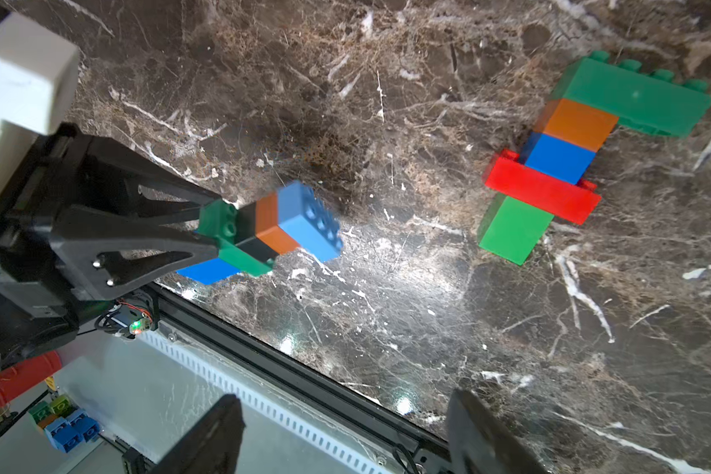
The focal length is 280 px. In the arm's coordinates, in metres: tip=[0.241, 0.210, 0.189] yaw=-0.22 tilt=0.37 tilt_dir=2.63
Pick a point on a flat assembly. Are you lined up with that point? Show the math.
Flat assembly: at (555, 156)
Where the gripper would land: (420, 235)
Gap right in the picture ≈ 0.080 m
Gap up in the picture ≈ 0.068 m
Picture right, in the arm's axes = (cos(yaw), sin(yaw)) = (cos(-0.22), sin(-0.22)) = (0.976, -0.218)
Picture up, in the arm's axes = (-sin(yaw), cos(yaw)) = (0.218, 0.976)
Move = gap right × picture right + gap up × picture up = 0.080 × (0.976, -0.218) + 0.068 × (0.218, 0.976) = (0.093, 0.049) m
New position = tip + move = (0.241, 0.210) + (0.093, 0.049) = (0.334, 0.259) m
Distance to move = √(0.093² + 0.049²) = 0.105 m
Lined up (within 0.02 m)? 0.105 ≥ 0.02, so no
